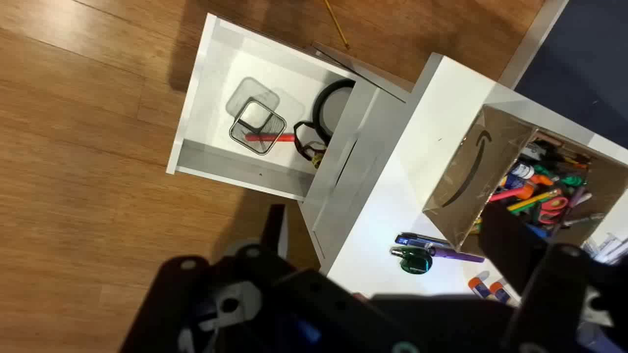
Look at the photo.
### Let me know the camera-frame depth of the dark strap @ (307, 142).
approx. 36.5 in

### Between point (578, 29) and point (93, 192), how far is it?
approx. 67.6 in

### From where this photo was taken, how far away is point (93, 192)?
approx. 47.8 in

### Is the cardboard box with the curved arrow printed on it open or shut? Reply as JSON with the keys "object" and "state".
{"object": "cardboard box", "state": "open"}

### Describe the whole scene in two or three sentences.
A white piece of furniture stands on a wood-look floor, with a compartment pulled out that holds a few small items. On its top are a cardboard box packed with colorful stationery and some loose supplies beside it. Dark parts of the gripper show along the bottom of the view.

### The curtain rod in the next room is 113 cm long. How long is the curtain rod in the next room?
The curtain rod in the next room is 113 cm long.

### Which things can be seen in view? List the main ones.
In view are a white cabinet with an open drawer, a cardboard box of pens and scissors, loose pens, glue sticks, a clear square case, a red stick-like item and a round black-rimmed object.

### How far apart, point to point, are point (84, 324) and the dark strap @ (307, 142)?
approx. 49.2 in

